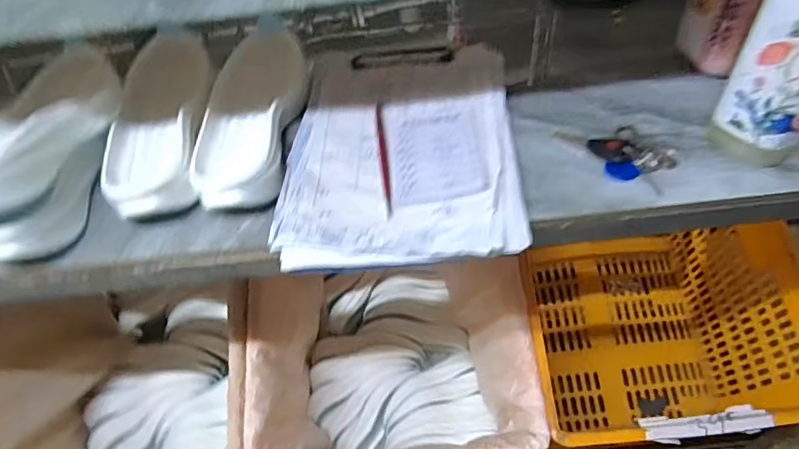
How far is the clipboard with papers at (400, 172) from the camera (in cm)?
53.4
